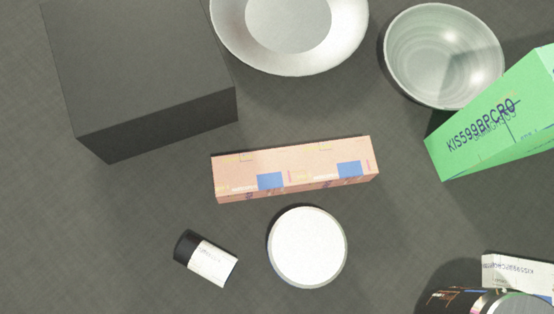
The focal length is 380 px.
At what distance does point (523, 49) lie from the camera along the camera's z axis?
54.0 centimetres

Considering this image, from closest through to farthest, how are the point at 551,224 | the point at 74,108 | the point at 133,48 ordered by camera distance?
the point at 74,108
the point at 133,48
the point at 551,224

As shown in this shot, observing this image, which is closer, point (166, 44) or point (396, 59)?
point (166, 44)

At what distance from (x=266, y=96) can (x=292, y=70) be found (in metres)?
0.05

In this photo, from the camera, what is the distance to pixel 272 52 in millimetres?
509

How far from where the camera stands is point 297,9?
0.53 m

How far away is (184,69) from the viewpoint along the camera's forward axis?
15.60 inches

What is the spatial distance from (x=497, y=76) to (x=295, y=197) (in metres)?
0.30

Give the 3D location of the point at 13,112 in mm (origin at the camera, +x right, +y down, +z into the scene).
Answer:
(-321, -54, 467)

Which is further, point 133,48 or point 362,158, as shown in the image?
point 362,158

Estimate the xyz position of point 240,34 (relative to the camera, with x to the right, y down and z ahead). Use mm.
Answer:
(-48, -161, 509)

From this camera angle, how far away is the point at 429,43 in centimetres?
52.9

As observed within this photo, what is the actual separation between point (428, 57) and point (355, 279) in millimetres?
311

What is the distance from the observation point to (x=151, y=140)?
0.44 meters

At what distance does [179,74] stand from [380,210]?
0.28m

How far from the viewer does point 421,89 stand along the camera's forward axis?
0.51 m

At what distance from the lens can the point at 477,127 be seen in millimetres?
382
